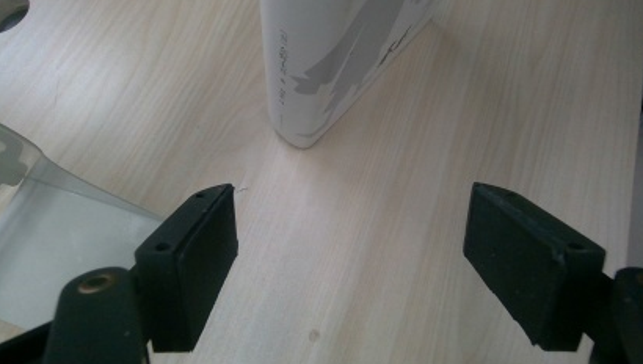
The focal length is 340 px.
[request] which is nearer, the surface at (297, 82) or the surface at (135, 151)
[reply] It's the surface at (297, 82).
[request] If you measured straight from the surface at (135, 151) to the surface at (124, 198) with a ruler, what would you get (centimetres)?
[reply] Straight line: 3.6 centimetres.
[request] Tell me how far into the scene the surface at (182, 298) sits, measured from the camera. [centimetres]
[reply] The depth is 6.9 centimetres.
